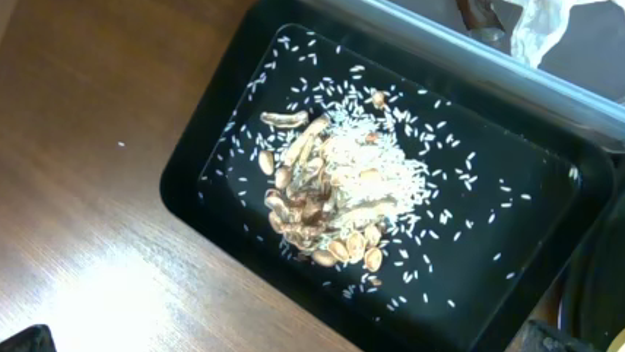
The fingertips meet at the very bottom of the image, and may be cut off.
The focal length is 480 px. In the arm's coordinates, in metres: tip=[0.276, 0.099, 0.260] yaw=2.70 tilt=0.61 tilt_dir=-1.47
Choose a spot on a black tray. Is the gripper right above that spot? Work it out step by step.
Black tray: at (438, 341)
Where the gripper would land: (413, 247)
Offset right in the image ≈ 0.017 m
Offset up in the image ≈ -0.067 m
Image right, in the arm's axes = (cos(yaw), sin(yaw)) = (cos(2.70), sin(2.70)) = (-0.904, 0.427)
Image up, in the arm's axes = (-sin(yaw), cos(yaw)) = (-0.427, -0.904)
Move = offset right × image right + offset up × image up = 0.017 × (-0.904, 0.427) + (-0.067) × (-0.427, -0.904) = (0.013, 0.068) m
Goal = tip + move = (0.276, 0.099) + (0.013, 0.068) = (0.289, 0.167) m
Distance to move = √(0.013² + 0.068²) = 0.069 m
Lined up (within 0.02 m)? 0.069 ≥ 0.02, so no
